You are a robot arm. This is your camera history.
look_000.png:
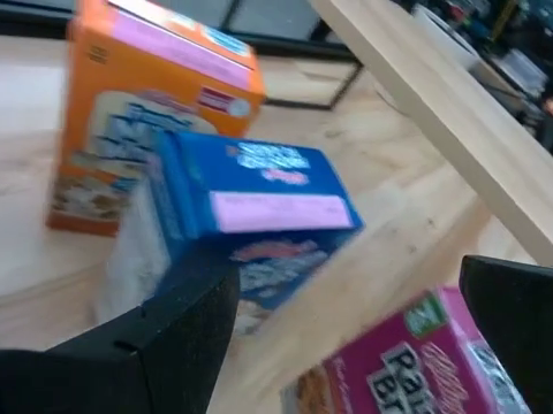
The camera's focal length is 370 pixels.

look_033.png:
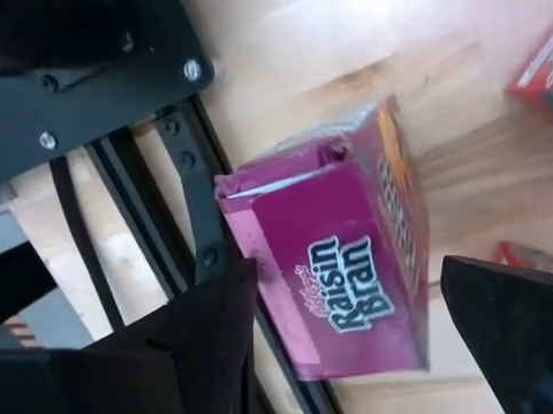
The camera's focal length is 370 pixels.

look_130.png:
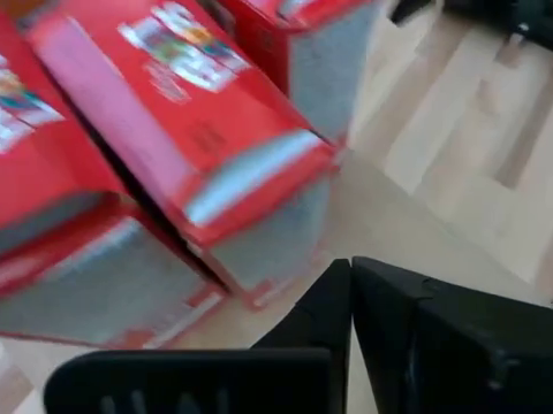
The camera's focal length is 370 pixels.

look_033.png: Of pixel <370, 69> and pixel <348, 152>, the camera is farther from pixel <370, 69>.
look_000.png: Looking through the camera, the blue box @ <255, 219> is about 4.9 in away.
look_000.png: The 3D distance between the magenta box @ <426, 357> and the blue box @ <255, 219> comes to 3.5 in.
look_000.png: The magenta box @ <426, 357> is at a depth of 5.6 in.
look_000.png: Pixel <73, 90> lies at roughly 6.2 in from the camera.
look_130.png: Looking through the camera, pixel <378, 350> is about 2.9 in away.
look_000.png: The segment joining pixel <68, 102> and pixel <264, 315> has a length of 5.2 in.
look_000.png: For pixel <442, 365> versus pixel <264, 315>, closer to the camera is pixel <442, 365>.
